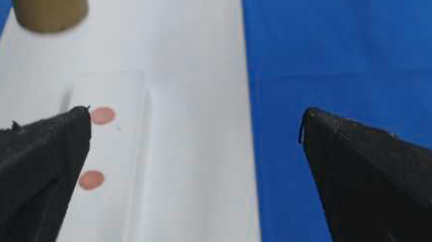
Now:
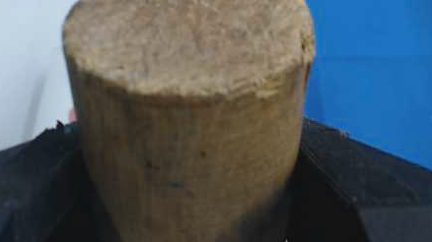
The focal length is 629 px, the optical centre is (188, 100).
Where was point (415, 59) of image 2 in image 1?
[349, 72]
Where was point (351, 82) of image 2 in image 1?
[300, 89]
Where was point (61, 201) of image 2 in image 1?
on the gripper
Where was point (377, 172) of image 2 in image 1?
on the gripper
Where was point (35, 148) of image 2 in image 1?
on the gripper
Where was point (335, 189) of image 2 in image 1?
on the gripper
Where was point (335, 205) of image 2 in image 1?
on the gripper
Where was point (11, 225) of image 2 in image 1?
on the gripper
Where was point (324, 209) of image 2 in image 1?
on the gripper
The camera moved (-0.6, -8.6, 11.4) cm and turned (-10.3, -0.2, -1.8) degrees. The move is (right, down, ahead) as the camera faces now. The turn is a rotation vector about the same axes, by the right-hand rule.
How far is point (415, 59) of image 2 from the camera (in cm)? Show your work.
Same point in image 1: (349, 72)
Lens distortion: small
Corrected for the turn = (349, 72) rotated by (10.3, 0.2, 1.8) degrees = (358, -38)
Parallax in y = -38 − 59 = -97 px
Pixels from centre = -38 − 100 = -138 px
Depth = (focal length × move down − pixels from centre × move ahead) / parallax = (629 × (-8.6) − (-138) × 11.4) / (-97) = (-5409.4 − (-1573.2)) / (-97) = -3836.2 / (-97) = 39.5 cm
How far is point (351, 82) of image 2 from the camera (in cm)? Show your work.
Same point in image 1: (300, 89)
Lens distortion: small
Corrected for the turn = (300, 89) rotated by (10.3, 0.2, 1.8) degrees = (307, -22)
Parallax in y = -22 − 82 = -104 px
Pixels from centre = -22 − 100 = -122 px
Depth = (focal length × move down − pixels from centre × move ahead) / parallax = (629 × (-8.6) − (-122) × 11.4) / (-104) = (-5409.4 − (-1390.8)) / (-104) = -4018.6 / (-104) = 38.6 cm
